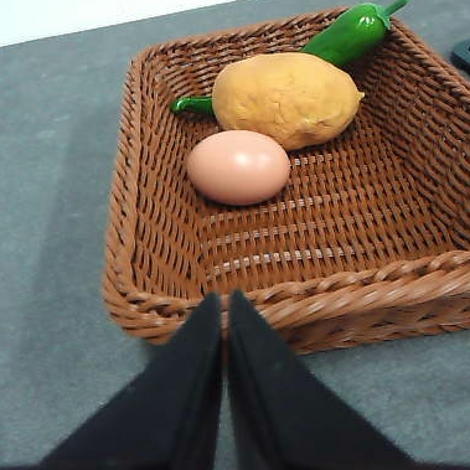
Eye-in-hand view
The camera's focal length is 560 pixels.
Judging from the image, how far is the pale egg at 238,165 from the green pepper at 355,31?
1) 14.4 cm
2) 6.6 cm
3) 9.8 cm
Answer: 1)
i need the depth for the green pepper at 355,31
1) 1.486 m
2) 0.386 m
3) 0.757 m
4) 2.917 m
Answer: 2)
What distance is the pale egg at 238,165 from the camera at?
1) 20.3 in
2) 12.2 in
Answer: 2)
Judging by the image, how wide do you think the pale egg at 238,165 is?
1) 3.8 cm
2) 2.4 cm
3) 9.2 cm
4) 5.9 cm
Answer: 4)
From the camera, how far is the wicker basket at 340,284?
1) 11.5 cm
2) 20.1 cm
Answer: 2)
